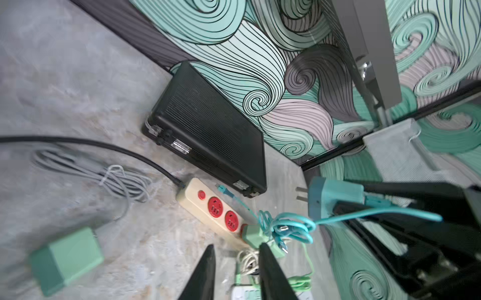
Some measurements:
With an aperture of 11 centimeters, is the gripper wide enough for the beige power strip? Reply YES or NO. YES
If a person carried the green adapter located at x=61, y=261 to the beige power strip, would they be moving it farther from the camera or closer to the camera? farther
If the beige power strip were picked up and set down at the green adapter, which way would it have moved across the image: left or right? left
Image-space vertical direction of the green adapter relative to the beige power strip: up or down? down
